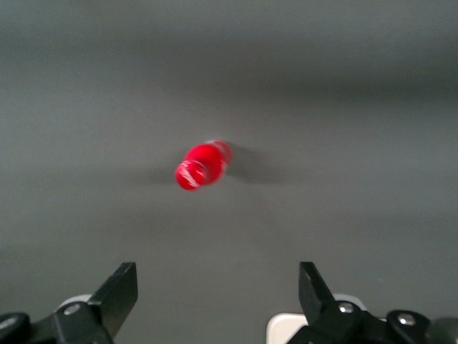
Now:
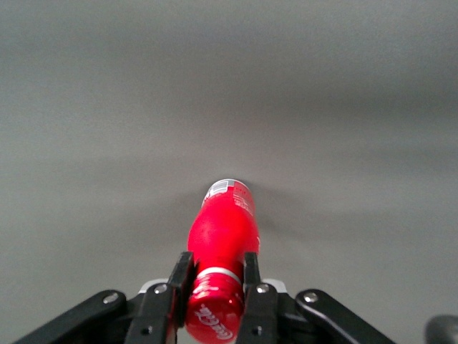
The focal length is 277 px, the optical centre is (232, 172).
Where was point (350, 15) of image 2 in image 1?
[281, 34]
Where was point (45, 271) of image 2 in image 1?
[88, 188]
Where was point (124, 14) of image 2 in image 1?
[145, 30]
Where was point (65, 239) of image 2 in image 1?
[102, 168]
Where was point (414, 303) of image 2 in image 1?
[322, 221]
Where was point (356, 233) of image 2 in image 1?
[285, 172]
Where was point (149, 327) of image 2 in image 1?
on the gripper
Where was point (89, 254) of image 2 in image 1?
[116, 178]
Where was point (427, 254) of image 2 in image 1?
[331, 188]
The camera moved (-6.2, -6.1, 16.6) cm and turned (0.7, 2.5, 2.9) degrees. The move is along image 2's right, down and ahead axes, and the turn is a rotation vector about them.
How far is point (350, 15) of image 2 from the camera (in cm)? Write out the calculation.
Match in image 1: (281, 34)
Lens distortion: small
Corrected for the turn = (281, 34) rotated by (-0.7, -2.5, -2.9) degrees = (262, 37)
Shift in x = 262 − 350 = -88 px
Pixels from centre = 262 − 232 = 30 px
Depth = (focal length × move right − pixels from centre × move ahead) ÷ shift = (277 × (-6.2) − 30 × 16.6) ÷ (-88) = (-1717.4 − 498) ÷ (-88) = -2215.4 ÷ (-88) = 25.2 cm
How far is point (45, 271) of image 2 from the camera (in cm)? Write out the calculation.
Match in image 1: (88, 188)
Lens distortion: small
Corrected for the turn = (88, 188) rotated by (-0.7, -2.5, -2.9) degrees = (73, 200)
Shift in y = 200 − 271 = -71 px
Pixels from centre = 200 − 172 = 28 px
Depth = (focal length × move down − pixels from centre × move ahead) ÷ shift = (277 × (-6.1) − 28 × 16.6) ÷ (-71) = (-1689.7 − 464.8) ÷ (-71) = -2154.5 ÷ (-71) = 30.3 cm
